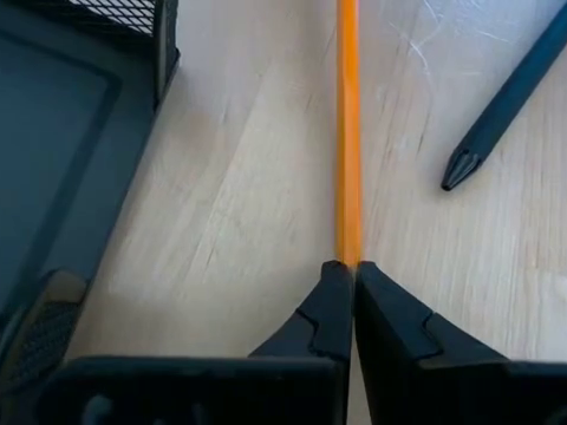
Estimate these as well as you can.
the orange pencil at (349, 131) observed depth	0.12 m
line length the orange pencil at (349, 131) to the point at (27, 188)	0.10 m
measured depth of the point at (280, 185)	0.12 m
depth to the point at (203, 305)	0.11 m
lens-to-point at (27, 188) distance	0.12 m
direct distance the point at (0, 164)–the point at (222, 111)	0.07 m
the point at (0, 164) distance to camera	0.12 m
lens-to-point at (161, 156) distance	0.12 m
